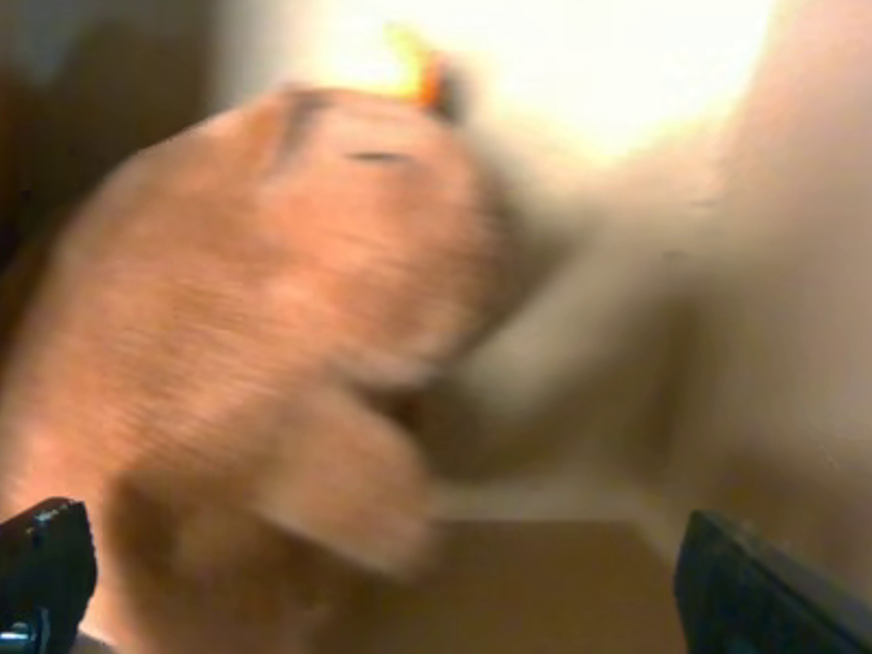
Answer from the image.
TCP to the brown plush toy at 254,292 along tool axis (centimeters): 3
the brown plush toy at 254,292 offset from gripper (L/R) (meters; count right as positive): -0.02
